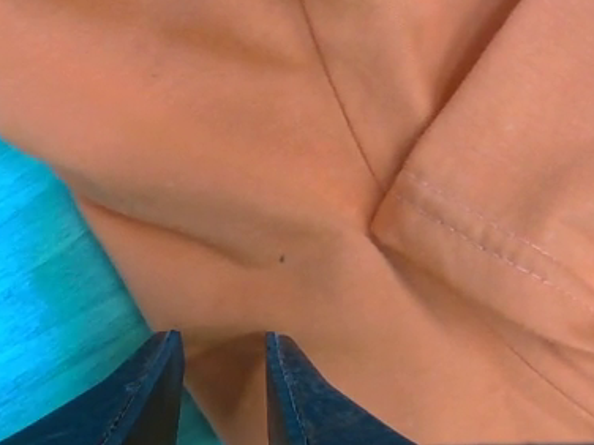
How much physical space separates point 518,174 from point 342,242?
4.7 centimetres

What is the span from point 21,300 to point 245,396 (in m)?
0.06

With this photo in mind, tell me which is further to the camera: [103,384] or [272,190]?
[272,190]

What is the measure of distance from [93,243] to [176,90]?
4.2 centimetres

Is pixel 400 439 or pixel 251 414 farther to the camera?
pixel 251 414

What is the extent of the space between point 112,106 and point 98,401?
0.07m

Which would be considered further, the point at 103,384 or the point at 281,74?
the point at 281,74

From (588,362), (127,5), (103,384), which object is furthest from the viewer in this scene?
(588,362)

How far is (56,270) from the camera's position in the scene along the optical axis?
0.484ft

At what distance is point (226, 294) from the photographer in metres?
0.15

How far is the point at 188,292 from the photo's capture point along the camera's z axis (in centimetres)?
14.7

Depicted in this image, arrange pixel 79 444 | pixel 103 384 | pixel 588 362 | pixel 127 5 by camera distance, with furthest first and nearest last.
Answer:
1. pixel 588 362
2. pixel 127 5
3. pixel 103 384
4. pixel 79 444

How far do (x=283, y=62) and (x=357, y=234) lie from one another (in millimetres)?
45

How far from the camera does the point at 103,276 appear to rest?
0.15m

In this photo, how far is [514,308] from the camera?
0.512 feet

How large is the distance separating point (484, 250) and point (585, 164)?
1.39 inches

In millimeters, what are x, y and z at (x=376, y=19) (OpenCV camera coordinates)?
(18, -47, 152)

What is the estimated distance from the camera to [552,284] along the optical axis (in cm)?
15.8

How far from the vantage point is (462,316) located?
161 mm

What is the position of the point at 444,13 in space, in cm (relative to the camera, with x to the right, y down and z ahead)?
(3.6, -5.1, 16.0)

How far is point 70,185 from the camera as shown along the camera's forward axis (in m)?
0.14

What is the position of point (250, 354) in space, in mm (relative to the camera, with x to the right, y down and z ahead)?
(-12, 33, 152)

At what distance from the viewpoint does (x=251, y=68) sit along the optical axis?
149 mm
